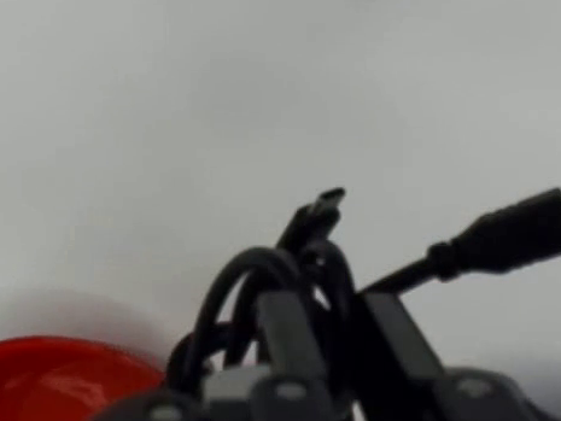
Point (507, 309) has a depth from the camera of 38.6cm.
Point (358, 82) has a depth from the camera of 36.4cm.
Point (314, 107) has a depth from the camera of 37.0cm.
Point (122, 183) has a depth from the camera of 39.0cm.
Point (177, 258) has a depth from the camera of 39.8cm.
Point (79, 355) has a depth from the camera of 39.9cm.
